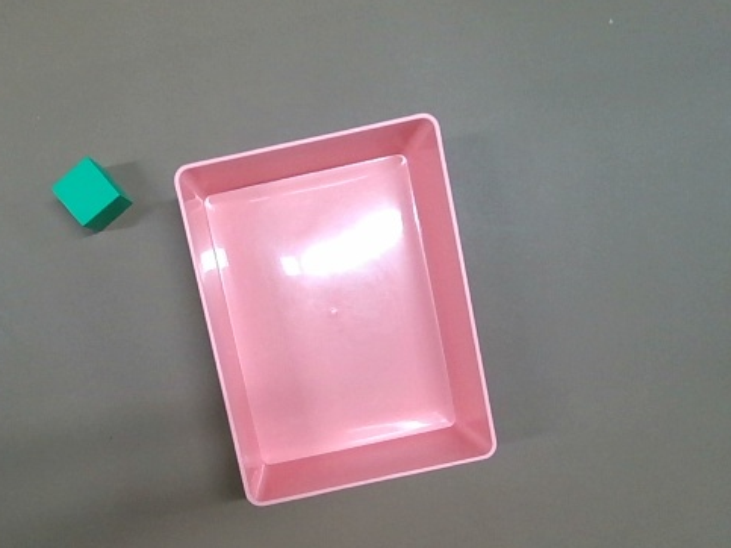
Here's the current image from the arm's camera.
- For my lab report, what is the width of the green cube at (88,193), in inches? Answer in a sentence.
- The estimated width of the green cube at (88,193) is 2.3 in.
